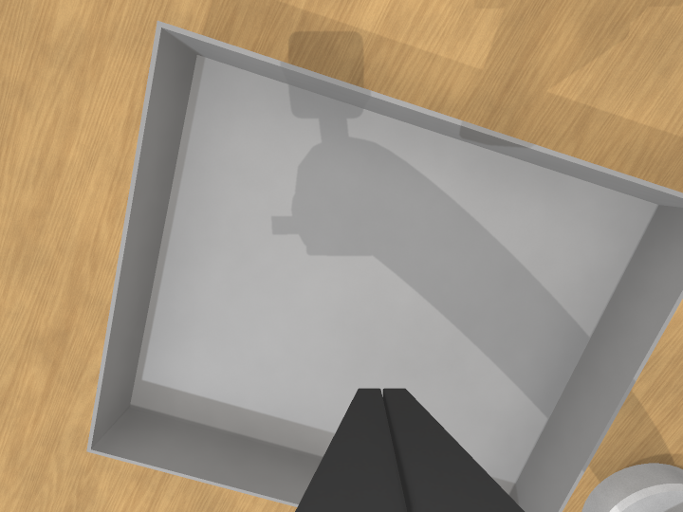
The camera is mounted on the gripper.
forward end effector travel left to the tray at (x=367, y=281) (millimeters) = 123
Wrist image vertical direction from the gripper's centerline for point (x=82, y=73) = up
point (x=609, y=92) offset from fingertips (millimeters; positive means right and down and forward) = [+136, -106, +126]
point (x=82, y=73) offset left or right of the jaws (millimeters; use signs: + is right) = -161
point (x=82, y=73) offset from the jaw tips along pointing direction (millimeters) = 128
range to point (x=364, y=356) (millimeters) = 239
